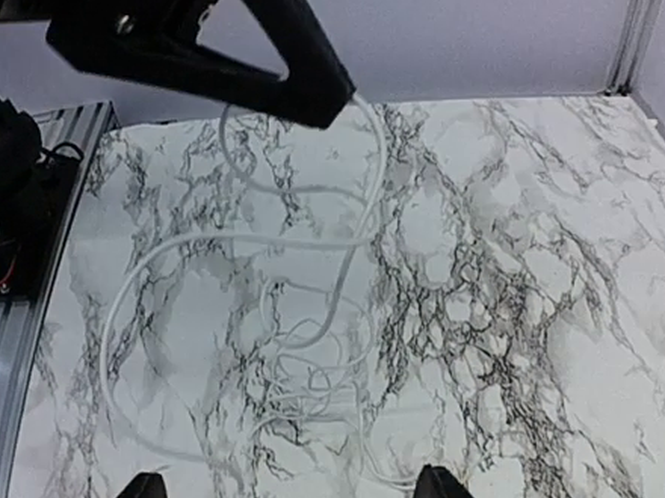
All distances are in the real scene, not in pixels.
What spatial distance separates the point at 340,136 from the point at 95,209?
10.92 inches

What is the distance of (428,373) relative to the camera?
386mm

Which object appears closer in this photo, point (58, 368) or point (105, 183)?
point (58, 368)

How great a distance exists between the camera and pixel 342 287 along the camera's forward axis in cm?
43.9

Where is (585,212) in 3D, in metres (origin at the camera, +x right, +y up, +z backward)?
(0.258, 0.036, -0.488)

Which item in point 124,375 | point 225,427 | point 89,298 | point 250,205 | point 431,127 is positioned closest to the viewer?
point 225,427

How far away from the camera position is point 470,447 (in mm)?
348

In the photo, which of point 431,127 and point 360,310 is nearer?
point 360,310

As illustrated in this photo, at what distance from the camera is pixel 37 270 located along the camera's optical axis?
0.45 metres

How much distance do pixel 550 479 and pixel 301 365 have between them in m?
0.21

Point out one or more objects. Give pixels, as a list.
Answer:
- white cable (257,242)

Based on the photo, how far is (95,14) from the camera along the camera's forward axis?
12.8 centimetres

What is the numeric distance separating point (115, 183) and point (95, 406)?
0.858ft

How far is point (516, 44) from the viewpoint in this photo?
0.63 metres

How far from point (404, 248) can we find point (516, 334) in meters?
0.13

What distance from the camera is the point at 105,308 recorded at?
1.403 feet

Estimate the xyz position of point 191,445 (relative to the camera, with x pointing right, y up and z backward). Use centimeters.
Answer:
(-10.1, -14.4, -35.1)

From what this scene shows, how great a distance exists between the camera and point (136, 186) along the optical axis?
1.734ft
